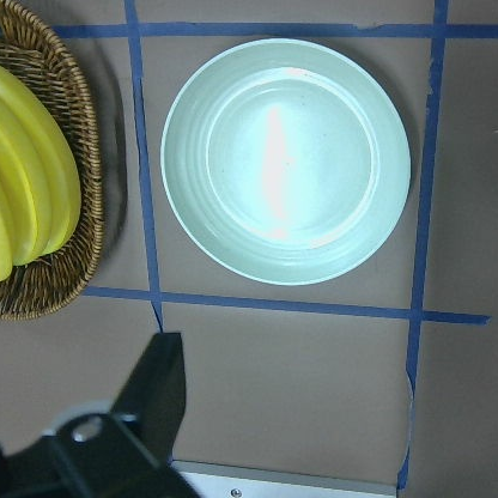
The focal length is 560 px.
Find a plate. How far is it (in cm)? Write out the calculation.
Location: (285, 151)
Edges: (196, 72), (374, 250)
Span in pixels = √((374 − 196)² + (250 − 72)²) = 252 px
Physical span ≈ 19.6 cm
Depth = focal length × physical span / span in pixels = 560 × 19.6 / 252 = 43.6 cm
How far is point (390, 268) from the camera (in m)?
0.476
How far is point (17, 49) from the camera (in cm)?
45.3
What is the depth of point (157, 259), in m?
0.504
